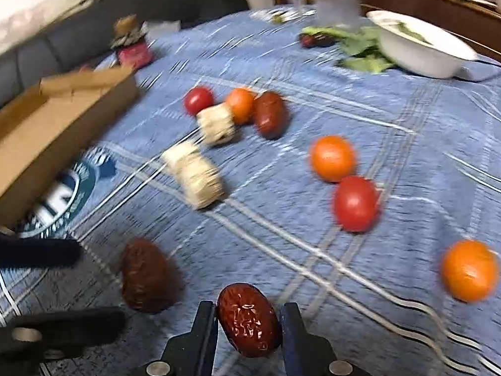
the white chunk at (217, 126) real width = 0.026 m.
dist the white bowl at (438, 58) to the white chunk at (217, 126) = 0.276 m.
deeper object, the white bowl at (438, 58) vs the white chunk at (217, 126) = The white bowl.
